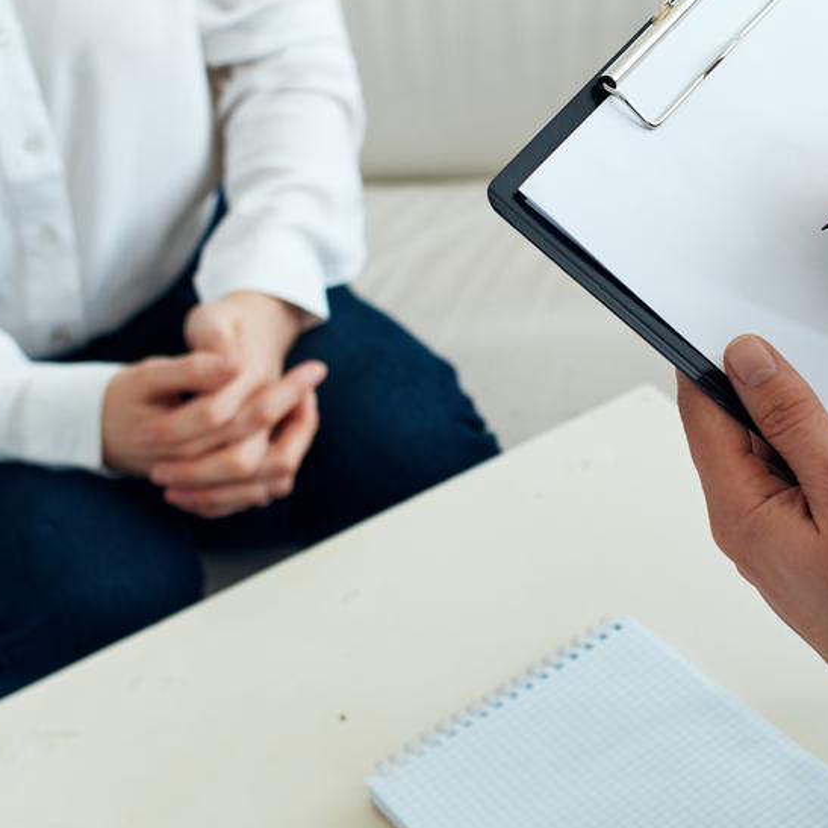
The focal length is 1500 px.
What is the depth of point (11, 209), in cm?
88.6
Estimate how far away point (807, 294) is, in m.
0.575
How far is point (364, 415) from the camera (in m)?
0.939
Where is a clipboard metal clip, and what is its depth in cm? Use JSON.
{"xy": [671, 20], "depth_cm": 58.3}
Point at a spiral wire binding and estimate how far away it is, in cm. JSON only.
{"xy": [500, 695], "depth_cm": 69.4}
